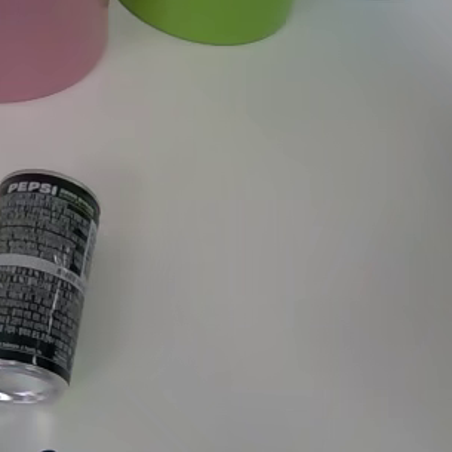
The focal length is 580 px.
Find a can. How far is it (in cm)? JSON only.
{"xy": [20, 319], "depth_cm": 25.2}
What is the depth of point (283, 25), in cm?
46.8
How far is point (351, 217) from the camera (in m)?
0.38
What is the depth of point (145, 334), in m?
0.31
